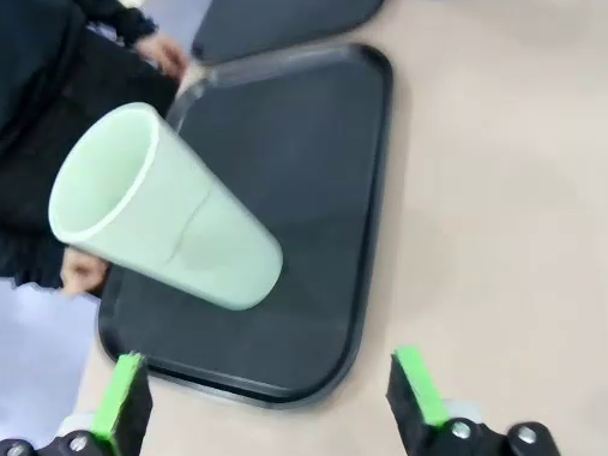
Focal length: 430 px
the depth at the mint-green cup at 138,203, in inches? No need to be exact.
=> I'd say 8 in.
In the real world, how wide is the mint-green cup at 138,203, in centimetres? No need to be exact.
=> Something like 8 cm.
